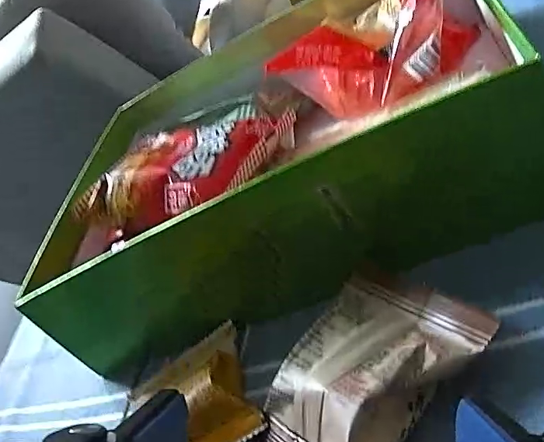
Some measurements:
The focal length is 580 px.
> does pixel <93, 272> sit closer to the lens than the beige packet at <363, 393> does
no
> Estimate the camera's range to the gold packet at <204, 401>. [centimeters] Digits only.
22.2
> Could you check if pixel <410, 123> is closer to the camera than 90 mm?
no
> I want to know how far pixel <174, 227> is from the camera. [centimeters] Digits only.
23.4
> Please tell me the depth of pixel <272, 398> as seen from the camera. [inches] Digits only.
8.2
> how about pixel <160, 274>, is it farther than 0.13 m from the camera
yes
